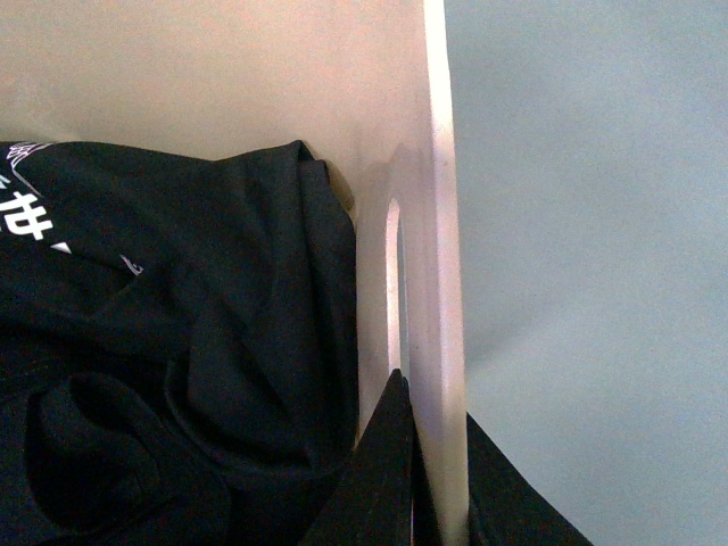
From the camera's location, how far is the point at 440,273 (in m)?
0.066

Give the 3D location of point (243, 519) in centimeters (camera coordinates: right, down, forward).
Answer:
(-5.5, 11.0, 20.6)

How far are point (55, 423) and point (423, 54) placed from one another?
214mm

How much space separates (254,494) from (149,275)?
111mm

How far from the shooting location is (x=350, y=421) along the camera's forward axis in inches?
7.56

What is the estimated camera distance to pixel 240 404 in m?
0.189

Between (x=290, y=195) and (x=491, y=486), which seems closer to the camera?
(x=491, y=486)

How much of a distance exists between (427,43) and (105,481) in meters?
0.222

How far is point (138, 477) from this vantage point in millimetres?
201

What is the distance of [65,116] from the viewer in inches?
8.82

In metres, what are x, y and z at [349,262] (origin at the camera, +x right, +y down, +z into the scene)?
(-0.006, -0.007, 0.197)

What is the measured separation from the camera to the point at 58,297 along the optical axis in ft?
0.710

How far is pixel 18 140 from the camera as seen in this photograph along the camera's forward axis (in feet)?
0.783

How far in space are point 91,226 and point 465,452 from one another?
218 mm

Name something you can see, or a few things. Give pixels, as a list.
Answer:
- oval handle cut-out [393, 274]

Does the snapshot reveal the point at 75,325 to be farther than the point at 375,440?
Yes

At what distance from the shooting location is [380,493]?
0.211ft
